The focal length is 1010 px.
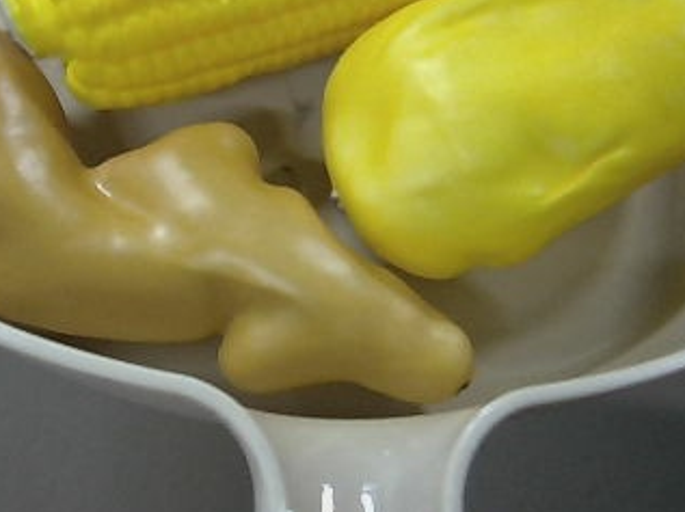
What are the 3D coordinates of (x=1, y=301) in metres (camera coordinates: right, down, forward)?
(-0.063, 0.008, 0.183)

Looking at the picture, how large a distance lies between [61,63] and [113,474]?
182 mm

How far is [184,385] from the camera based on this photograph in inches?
5.97

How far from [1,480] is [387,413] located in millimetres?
191

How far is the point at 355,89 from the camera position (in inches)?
7.94

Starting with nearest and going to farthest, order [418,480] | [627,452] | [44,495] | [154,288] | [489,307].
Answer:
[418,480] < [154,288] < [489,307] < [44,495] < [627,452]

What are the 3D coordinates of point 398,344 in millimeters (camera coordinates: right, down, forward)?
(10, 16, 184)

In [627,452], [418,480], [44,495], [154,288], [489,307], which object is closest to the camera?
[418,480]

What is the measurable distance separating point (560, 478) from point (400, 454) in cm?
26.5

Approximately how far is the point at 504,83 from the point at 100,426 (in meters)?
0.22

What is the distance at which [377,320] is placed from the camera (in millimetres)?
184

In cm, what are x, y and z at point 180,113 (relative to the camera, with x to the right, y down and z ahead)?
(-3.6, -3.2, 22.0)

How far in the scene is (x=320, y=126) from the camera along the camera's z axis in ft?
0.73

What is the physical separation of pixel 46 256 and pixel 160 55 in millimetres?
49

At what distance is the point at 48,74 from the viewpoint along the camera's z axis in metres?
0.21

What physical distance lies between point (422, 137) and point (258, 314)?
1.79 inches

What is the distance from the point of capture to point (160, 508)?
0.35 m

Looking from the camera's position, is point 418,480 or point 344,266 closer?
point 418,480

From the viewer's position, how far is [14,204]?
0.18 m

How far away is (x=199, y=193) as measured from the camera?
189mm

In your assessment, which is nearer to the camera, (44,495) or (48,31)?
(48,31)

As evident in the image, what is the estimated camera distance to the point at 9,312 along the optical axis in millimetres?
184

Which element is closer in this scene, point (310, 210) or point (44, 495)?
point (310, 210)
